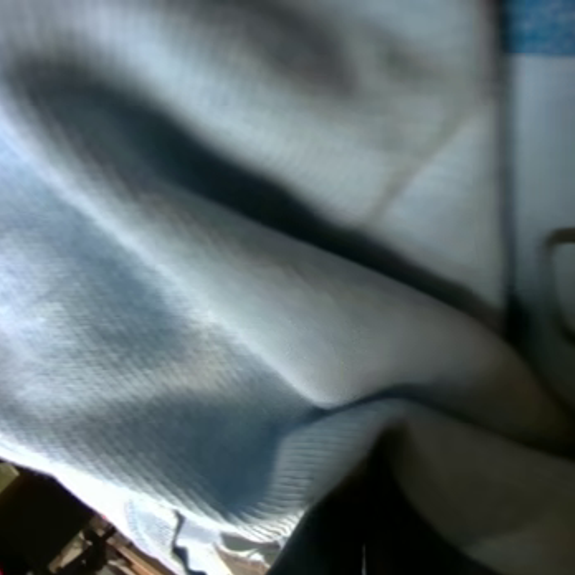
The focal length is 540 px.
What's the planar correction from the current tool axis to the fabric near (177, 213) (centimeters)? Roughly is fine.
Left by 3 cm; up by 5 cm

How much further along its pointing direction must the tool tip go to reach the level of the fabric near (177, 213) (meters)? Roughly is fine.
0.01 m

